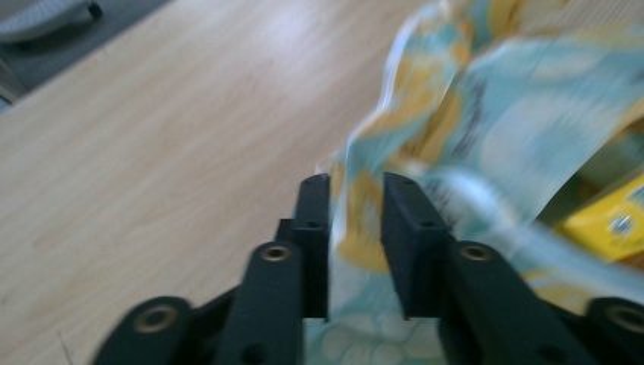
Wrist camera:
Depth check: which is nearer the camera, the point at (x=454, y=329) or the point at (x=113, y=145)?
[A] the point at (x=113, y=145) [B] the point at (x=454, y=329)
[B] the point at (x=454, y=329)

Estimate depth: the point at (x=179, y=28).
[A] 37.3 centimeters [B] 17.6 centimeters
[A] 37.3 centimeters

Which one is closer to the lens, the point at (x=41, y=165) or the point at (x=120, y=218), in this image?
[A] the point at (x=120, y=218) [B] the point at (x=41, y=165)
[A] the point at (x=120, y=218)

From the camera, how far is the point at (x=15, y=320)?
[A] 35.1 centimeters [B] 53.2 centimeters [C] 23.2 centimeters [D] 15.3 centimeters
[C] 23.2 centimeters

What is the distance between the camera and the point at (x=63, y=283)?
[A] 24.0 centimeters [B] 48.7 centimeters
[A] 24.0 centimeters

